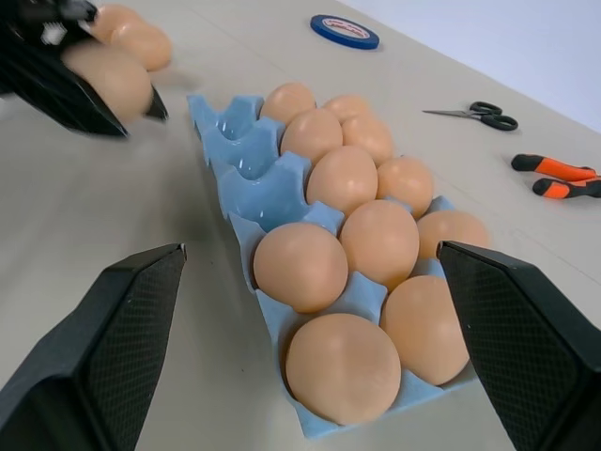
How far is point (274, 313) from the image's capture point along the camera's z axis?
0.14m

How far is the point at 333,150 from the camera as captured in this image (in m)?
0.23

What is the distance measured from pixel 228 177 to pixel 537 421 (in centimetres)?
14.8

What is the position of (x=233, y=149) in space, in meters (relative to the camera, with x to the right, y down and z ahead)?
(-0.036, -0.045, 0.222)

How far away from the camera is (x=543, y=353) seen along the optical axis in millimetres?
62

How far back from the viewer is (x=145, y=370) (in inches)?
2.93

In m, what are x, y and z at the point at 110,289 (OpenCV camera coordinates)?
(-0.034, 0.012, 0.068)

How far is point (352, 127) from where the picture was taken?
0.26 metres

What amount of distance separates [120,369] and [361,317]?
10.4 centimetres

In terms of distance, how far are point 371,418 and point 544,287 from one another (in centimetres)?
8.0

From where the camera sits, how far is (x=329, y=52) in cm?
52.9

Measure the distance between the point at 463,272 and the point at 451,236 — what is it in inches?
4.79

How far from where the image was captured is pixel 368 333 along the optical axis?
0.450ft

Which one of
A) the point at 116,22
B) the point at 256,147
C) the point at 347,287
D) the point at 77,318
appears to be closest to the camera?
the point at 77,318

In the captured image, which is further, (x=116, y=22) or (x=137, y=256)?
(x=116, y=22)

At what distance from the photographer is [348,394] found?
0.12 metres

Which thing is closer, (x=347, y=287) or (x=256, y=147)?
(x=347, y=287)

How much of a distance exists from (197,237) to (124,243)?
1.57 inches

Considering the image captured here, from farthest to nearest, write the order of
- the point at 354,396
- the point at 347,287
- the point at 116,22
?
the point at 116,22
the point at 347,287
the point at 354,396

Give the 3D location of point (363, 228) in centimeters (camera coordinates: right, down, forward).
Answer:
(3.6, 0.2, 19.0)

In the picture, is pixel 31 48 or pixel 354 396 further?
pixel 31 48

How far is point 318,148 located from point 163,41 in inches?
8.40

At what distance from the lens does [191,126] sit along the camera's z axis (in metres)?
0.30
